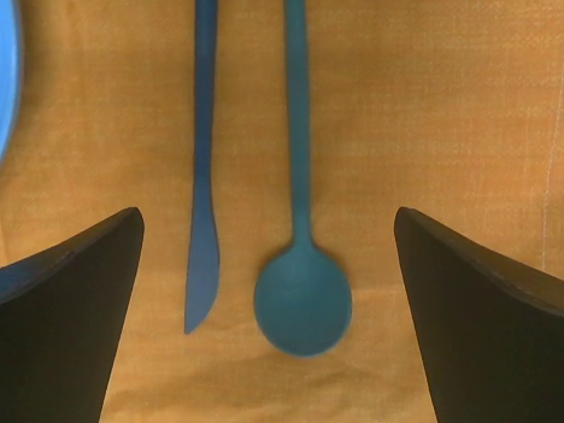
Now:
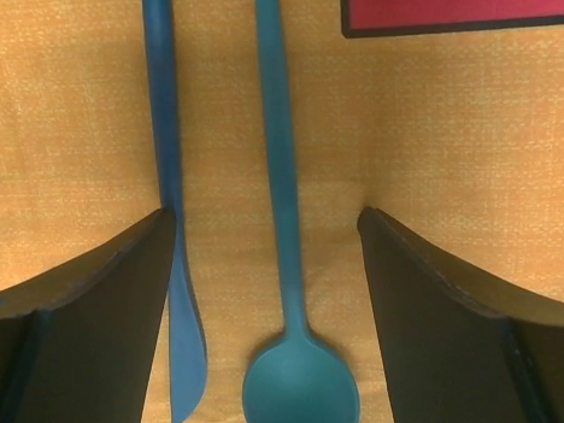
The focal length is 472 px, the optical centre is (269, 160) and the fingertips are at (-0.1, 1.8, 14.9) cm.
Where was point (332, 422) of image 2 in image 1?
[327, 325]
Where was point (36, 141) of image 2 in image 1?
[97, 73]
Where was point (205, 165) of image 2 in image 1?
[235, 97]
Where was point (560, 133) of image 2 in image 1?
[511, 73]
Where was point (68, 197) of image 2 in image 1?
[118, 122]
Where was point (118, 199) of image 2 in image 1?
[160, 125]
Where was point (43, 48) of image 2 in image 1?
out of view
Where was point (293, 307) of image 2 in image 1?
[301, 224]
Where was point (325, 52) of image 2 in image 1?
[336, 7]
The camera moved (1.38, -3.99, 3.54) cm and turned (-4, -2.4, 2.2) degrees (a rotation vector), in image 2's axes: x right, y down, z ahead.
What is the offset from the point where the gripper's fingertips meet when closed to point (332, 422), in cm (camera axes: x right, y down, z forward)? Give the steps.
In image 1: (327, 325)
Lens distortion: small
Without the rotation = (327, 325) rotated by (4, 2.4, -2.2) degrees = (351, 287)
Shift in y = 287 - 422 = -135 px
Pixels from centre = 287 - 160 = 127 px
Depth = (focal length * move down - pixels from centre * move ahead) / shift = (472 * (-3.99) - 127 * 3.54) / (-135) = (-1883.28 - 449.58) / (-135) = -2332.86 / (-135) = 17.3 cm
Right of the camera = (x - centre x) * depth / focal length = (332 - 269) * 17.3 / 472 = 2.3 cm
Down from the camera = (y - centre y) * depth / focal length = (422 - 160) * 17.3 / 472 = 9.6 cm
Offset = (right, down, depth) - fingertips = (2.3, 9.6, 17.3) - (-0.1, 1.8, 14.9) = (2.4, 7.8, 2.4) cm
If I closed now, would that point be between the fingertips? no
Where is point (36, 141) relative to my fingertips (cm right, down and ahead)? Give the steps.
In image 1: (97, 73)
Lens distortion: small
Without the rotation = (97, 73) rotated by (4, 2.4, -2.2) degrees = (113, 46)
Shift in y = 46 - 141 = -95 px
Pixels from centre = 46 - 160 = -114 px
Depth = (focal length * move down - pixels from centre * move ahead) / shift = (472 * (-3.99) - (-114) * 3.54) / (-95) = (-1883.28 - (-403.56)) / (-95) = -1479.72 / (-95) = 15.6 cm
Right of the camera = (x - centre x) * depth / focal length = (36 - 269) * 15.6 / 472 = -7.7 cm
Down from the camera = (y - centre y) * depth / focal length = (141 - 160) * 15.6 / 472 = -0.6 cm
Offset = (right, down, depth) - fingertips = (-7.7, -0.6, 15.6) - (-0.1, 1.8, 14.9) = (-7.6, -2.4, 0.7) cm
If I closed now, would that point be between the fingertips? no
